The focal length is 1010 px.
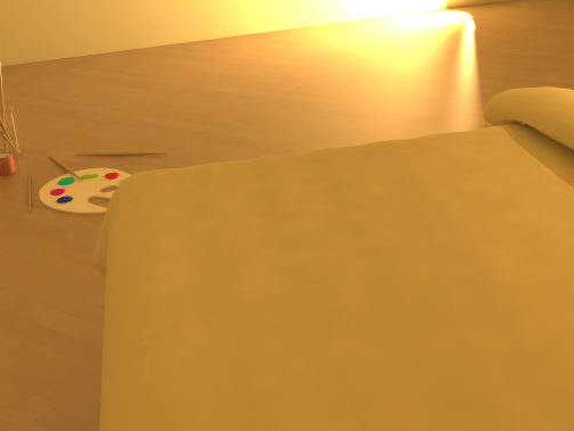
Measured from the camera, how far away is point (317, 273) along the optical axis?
1.36m

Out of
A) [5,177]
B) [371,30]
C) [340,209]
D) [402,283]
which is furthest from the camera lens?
[371,30]

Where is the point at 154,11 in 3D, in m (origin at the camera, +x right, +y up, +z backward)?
(-0.59, 0.91, -4.46)

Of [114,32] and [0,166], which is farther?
[114,32]

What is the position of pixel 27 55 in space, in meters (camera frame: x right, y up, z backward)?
(-1.17, 0.72, -4.44)

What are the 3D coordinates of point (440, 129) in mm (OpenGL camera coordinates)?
(467, 266, -3152)

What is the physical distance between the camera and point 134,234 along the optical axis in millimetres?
1535

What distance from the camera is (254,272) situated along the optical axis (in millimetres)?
1379

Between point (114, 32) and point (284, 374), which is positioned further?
point (114, 32)

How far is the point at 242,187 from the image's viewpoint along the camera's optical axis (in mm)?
1677

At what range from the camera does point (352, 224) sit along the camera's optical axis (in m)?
1.50

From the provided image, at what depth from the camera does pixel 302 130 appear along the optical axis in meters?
3.25

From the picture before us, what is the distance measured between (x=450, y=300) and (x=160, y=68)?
305cm

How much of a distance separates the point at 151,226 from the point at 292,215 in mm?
218

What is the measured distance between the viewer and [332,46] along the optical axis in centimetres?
423

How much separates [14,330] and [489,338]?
1282 mm

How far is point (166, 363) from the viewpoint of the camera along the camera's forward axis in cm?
117

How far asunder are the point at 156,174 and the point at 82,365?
19.2 inches

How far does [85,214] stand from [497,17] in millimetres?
2375

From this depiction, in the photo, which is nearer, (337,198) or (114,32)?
(337,198)

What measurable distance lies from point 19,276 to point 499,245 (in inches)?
54.1

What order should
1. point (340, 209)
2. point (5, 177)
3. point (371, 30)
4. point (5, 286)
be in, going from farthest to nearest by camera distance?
point (371, 30), point (5, 177), point (5, 286), point (340, 209)

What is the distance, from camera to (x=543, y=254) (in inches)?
53.8
